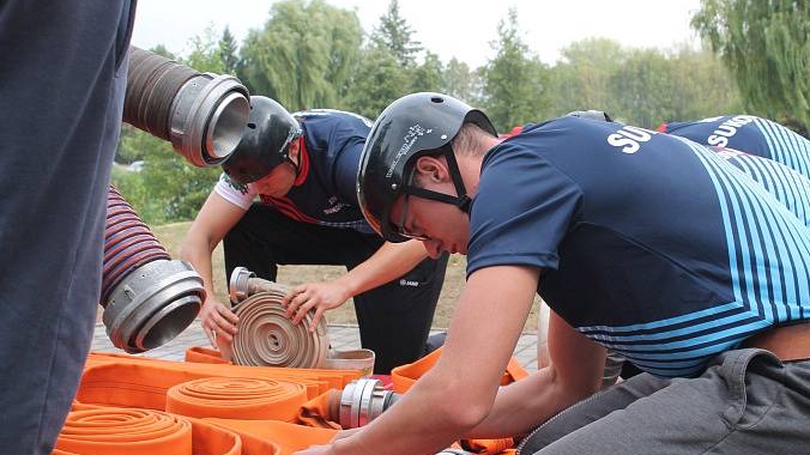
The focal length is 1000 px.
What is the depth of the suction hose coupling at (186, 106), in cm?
170.4
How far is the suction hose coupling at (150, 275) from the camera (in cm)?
165.0
